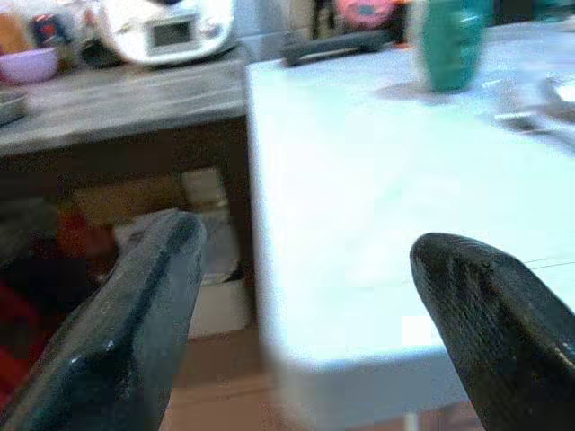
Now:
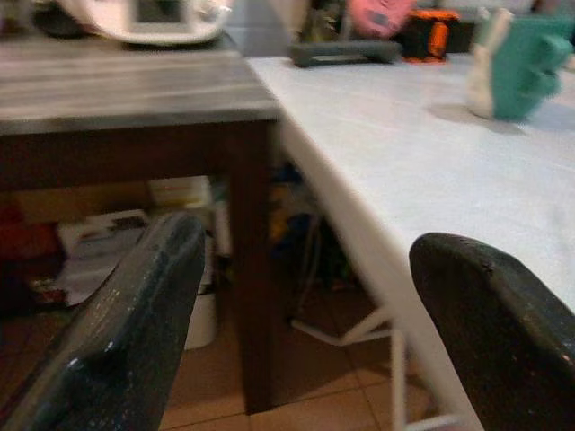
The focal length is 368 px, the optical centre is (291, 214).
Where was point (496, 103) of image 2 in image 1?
[432, 78]
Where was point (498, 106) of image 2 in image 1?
[434, 80]
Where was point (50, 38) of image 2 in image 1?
[95, 69]
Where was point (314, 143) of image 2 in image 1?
[261, 129]
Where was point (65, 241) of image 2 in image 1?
[119, 242]
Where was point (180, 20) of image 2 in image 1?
[191, 39]
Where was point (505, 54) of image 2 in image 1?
[428, 32]
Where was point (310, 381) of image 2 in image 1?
hidden
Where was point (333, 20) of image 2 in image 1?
[328, 18]
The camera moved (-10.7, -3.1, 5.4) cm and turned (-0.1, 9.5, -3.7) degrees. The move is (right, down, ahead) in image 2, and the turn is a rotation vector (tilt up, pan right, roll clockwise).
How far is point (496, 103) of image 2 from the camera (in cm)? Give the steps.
In image 1: (432, 78)
Lens distortion: small
Corrected for the turn = (432, 78) rotated by (0.1, -9.5, 3.7) degrees = (374, 91)
Disparity in x = 374 - 496 = -122 px
Pixels from centre = 374 - 291 = 83 px
Depth = (focal length * move right - pixels from centre * move ahead) / disparity = (368 * (-10.7) - 83 * 5.4) / (-122) = (-3937.6 - 448.2) / (-122) = -4385.8 / (-122) = 35.9 cm
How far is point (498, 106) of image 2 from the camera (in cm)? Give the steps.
In image 1: (434, 80)
Lens distortion: small
Corrected for the turn = (434, 80) rotated by (0.1, -9.5, 3.7) degrees = (375, 93)
Disparity in x = 375 - 498 = -123 px
Pixels from centre = 375 - 291 = 84 px
Depth = (focal length * move right - pixels from centre * move ahead) / disparity = (368 * (-10.7) - 84 * 5.4) / (-123) = (-3937.6 - 453.6) / (-123) = -4391.2 / (-123) = 35.7 cm
